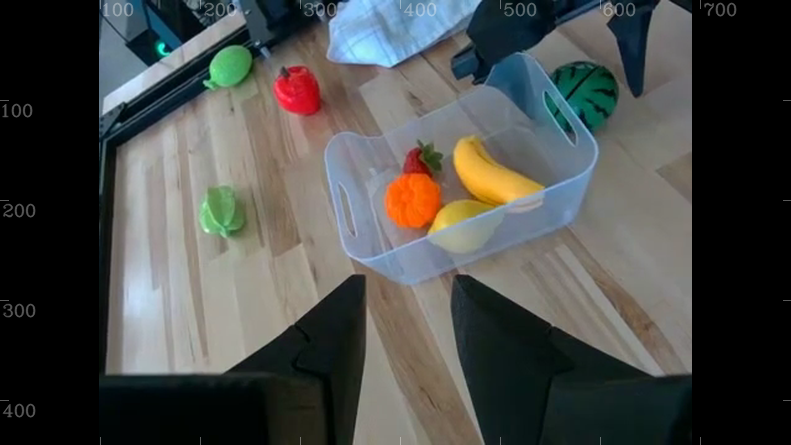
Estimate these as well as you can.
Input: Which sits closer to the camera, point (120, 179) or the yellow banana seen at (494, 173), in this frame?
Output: yellow banana seen at (494, 173)
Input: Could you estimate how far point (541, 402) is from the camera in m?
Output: 0.062
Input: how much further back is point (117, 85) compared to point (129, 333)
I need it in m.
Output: 2.183
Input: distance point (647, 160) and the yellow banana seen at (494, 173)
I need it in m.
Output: 0.127
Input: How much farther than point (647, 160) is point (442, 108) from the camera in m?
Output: 0.087
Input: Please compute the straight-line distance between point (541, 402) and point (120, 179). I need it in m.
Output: 0.709
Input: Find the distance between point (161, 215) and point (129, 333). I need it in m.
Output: 0.158
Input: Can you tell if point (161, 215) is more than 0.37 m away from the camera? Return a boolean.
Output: True
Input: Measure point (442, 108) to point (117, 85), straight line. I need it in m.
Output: 3.050
